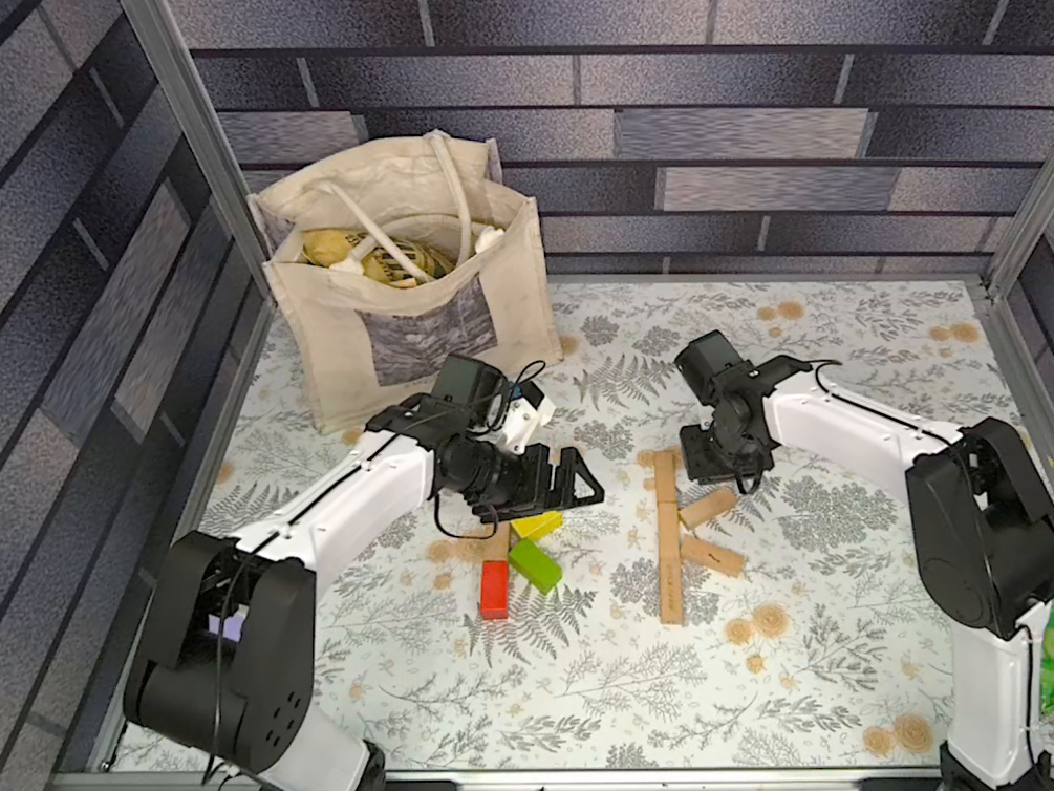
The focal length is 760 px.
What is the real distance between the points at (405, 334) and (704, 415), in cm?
42.8
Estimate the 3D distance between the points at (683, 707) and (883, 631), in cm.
25.1
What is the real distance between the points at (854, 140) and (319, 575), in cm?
92.2
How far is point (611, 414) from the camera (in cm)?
107.3
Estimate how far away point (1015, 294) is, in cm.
124.9
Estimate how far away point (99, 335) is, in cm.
84.4
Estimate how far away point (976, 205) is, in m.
1.177
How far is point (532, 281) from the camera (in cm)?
99.8
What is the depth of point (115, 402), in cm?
87.4
